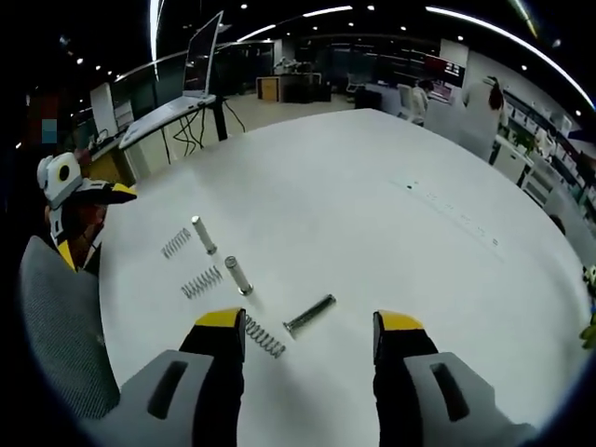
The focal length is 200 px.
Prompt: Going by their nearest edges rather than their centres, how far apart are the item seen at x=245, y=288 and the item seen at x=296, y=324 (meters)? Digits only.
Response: 0.050

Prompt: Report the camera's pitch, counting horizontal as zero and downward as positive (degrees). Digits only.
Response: 46

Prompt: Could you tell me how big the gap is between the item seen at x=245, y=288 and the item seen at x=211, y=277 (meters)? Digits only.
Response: 0.033

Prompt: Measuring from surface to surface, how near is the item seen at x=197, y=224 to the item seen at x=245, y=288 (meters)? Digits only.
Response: 0.069

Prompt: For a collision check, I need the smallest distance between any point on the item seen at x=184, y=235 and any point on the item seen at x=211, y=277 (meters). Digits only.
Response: 0.060

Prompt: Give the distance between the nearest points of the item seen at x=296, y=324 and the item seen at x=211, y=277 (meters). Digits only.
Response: 0.094

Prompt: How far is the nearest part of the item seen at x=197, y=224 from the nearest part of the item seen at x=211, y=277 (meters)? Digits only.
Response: 0.023

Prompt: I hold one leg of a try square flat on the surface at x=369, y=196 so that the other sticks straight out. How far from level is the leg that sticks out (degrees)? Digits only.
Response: 90

